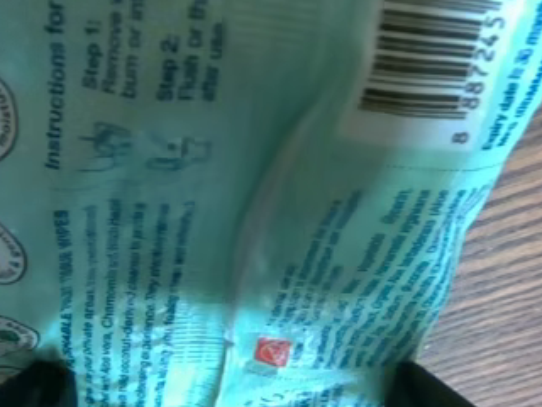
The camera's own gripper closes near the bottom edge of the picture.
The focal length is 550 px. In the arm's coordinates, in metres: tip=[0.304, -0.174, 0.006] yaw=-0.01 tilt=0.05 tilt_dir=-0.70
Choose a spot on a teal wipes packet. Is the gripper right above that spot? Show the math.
Teal wipes packet: pixel (224, 72)
Going straight down, the gripper lands at: (218, 388)
Error right in the picture ≈ 0.000 m
Error up in the picture ≈ 0.056 m
Picture right, in the arm's axes = (cos(yaw), sin(yaw)) = (cos(-0.01), sin(-0.01)) = (1.000, -0.010)
Picture up, in the arm's axes = (-sin(yaw), cos(yaw)) = (0.010, 1.000)
Move = error right × picture right + error up × picture up = 0.000 × (1.000, -0.010) + 0.056 × (0.010, 1.000) = (0.001, 0.056) m
New position = tip + move = (0.304, -0.174) + (0.001, 0.056) = (0.305, -0.118) m
Length of the move = √(0.001² + 0.056²) = 0.056 m
Lined up (within 0.02 m)? 0.056 ≥ 0.02, so no
